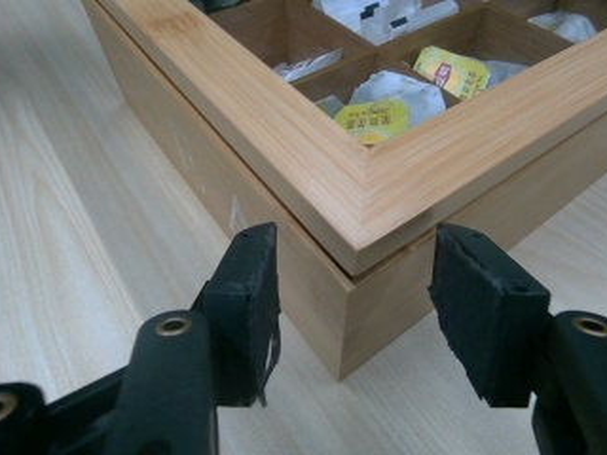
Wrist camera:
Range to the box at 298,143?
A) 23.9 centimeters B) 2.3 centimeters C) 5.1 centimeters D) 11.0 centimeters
D
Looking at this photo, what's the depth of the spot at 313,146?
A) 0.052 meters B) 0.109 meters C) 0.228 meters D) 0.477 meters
B
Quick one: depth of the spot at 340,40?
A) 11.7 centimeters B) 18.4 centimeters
B
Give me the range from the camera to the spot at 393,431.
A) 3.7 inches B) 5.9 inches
B
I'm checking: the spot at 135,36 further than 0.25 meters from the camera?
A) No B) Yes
A
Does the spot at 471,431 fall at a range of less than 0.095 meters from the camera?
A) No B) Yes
A
